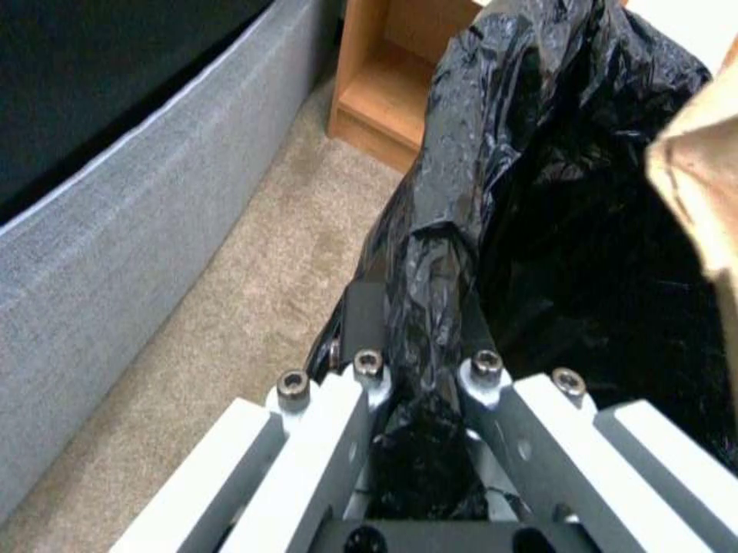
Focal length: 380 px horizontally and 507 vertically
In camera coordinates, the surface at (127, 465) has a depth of 38.3cm.
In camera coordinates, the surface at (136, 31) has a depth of 33.5cm.
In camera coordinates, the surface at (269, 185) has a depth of 64.8cm.
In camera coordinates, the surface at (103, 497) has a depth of 36.3cm.
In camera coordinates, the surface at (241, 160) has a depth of 52.4cm.
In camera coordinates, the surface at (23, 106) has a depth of 26.4cm.
